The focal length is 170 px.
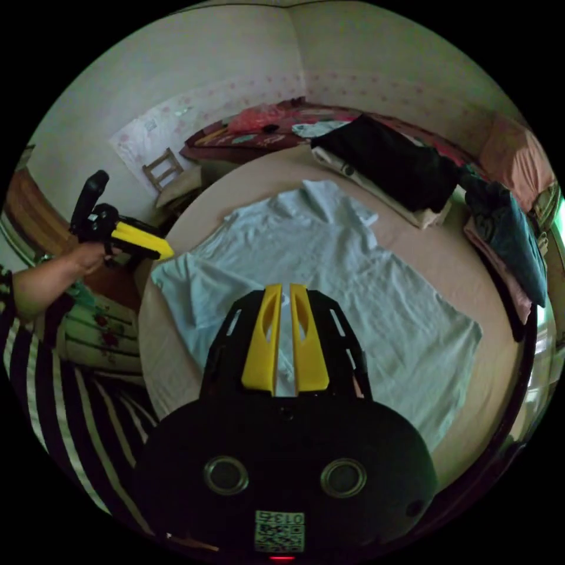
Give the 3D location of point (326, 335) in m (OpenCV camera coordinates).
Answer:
(0.021, 0.023, 0.078)

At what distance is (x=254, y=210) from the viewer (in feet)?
1.04

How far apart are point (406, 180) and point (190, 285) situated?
18.01 inches

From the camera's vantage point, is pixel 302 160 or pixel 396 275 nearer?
pixel 396 275

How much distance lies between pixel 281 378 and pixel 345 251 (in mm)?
208

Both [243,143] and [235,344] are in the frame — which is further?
[243,143]

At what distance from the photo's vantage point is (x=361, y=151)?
26.9 centimetres

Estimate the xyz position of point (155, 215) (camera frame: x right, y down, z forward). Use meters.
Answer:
(-1.307, -0.733, 1.278)

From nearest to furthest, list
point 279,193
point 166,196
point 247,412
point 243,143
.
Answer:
point 247,412 < point 279,193 < point 243,143 < point 166,196

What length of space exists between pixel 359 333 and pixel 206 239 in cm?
33.1

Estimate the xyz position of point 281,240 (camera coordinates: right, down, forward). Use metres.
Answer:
(-0.006, -0.083, 0.278)

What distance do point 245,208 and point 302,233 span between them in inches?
5.46

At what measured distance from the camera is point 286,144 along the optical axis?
59.9cm

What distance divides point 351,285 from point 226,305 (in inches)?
7.31

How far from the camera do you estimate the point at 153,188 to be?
1.10m

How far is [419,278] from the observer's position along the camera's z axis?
0.692 ft

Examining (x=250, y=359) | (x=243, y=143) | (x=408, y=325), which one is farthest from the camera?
(x=243, y=143)

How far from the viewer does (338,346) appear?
0.07 m

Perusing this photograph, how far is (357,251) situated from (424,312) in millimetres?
141

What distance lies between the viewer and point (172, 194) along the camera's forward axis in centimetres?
102.6

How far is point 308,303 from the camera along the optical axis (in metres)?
0.10

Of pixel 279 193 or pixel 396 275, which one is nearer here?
pixel 396 275

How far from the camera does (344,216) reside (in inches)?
11.01
